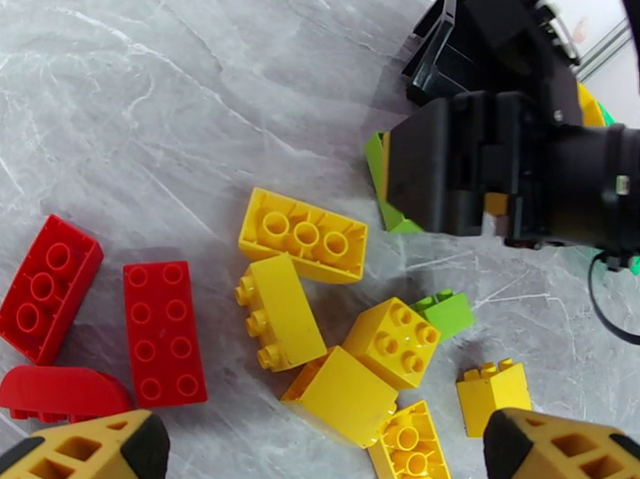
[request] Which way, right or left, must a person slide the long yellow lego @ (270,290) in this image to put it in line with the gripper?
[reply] right
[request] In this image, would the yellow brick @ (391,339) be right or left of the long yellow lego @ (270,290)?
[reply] right
